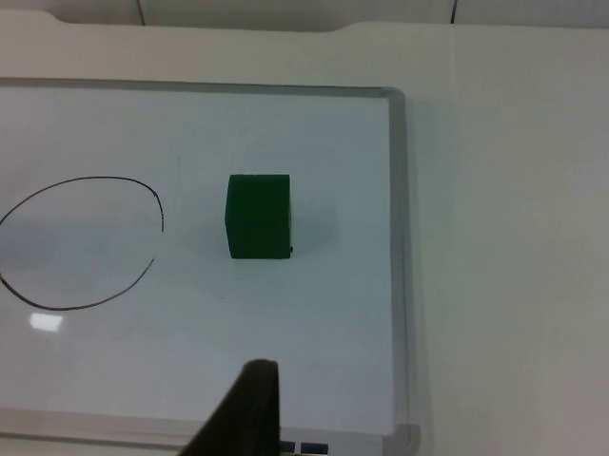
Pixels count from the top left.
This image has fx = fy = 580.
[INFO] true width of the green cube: 49mm.
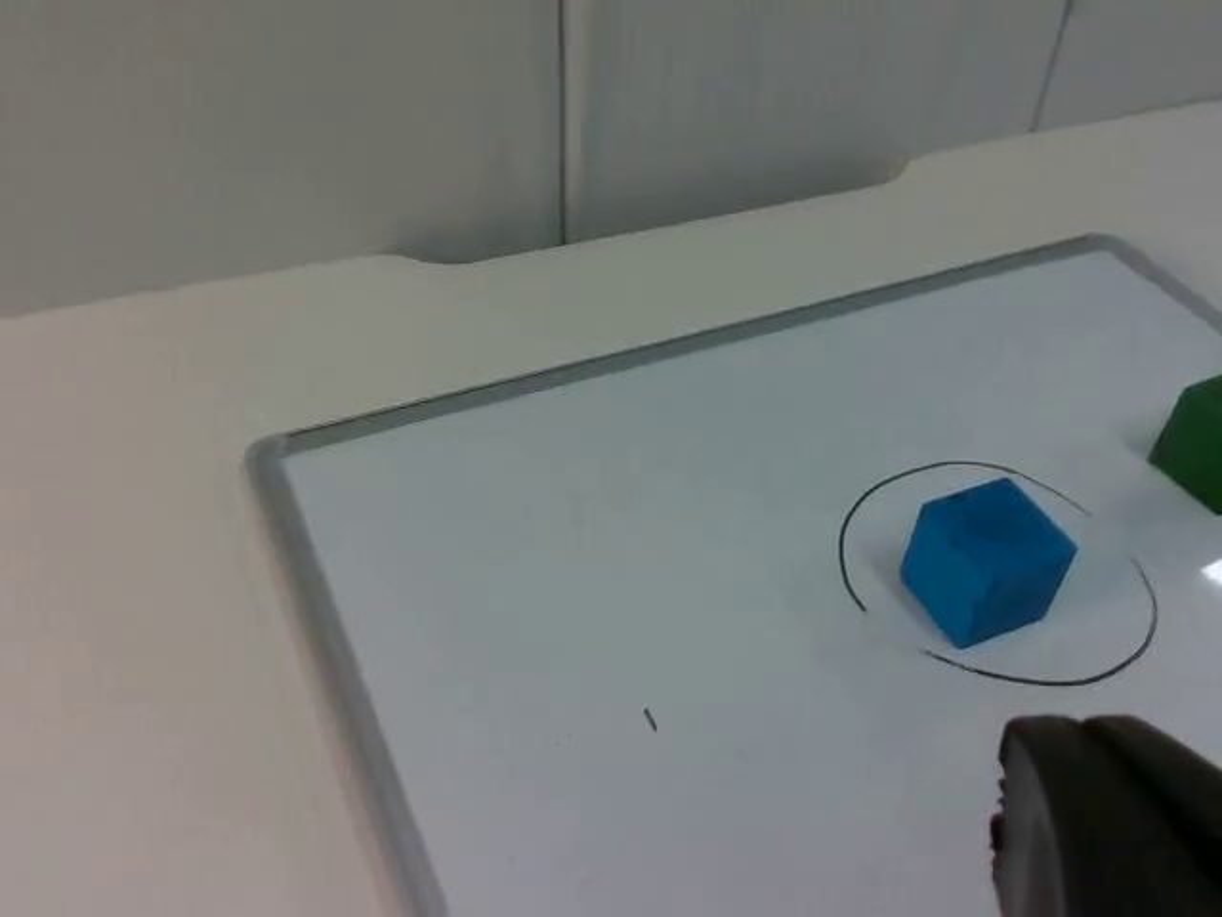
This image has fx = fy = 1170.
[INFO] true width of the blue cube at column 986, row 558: 77mm.
